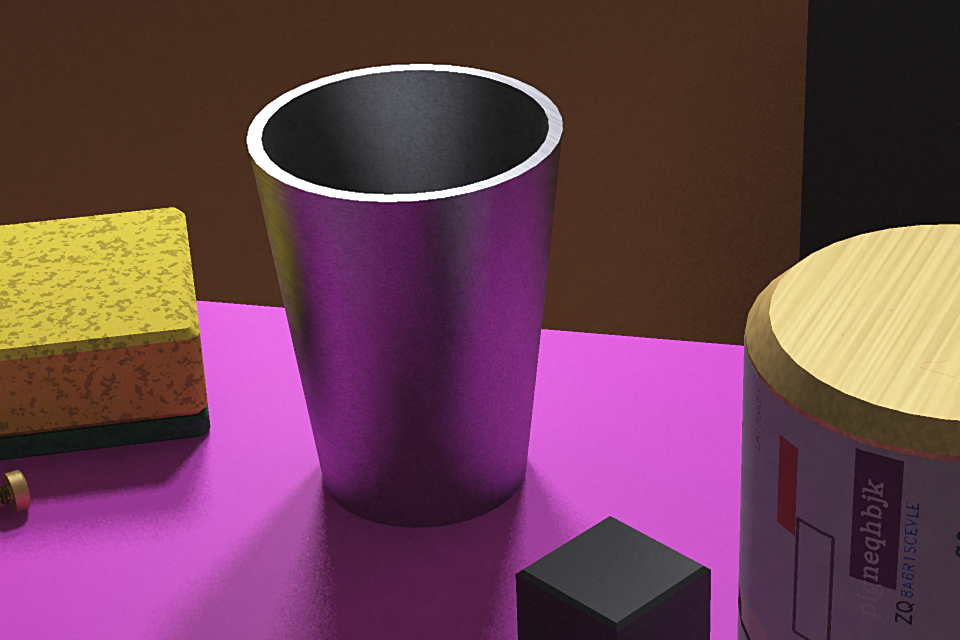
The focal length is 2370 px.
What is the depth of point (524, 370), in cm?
53.3
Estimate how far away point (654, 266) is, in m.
1.957
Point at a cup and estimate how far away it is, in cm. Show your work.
Location: (413, 278)
Edges: (390, 66), (490, 510)
Size in pixels = sqrt((490 - 390)^2 + (510 - 66)^2) = 455 px
True size ≈ 10.5 cm
Depth = focal length * true size / size in pixels = 2370 * 10.5 / 455 = 54.7 cm
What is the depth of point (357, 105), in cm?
54.6
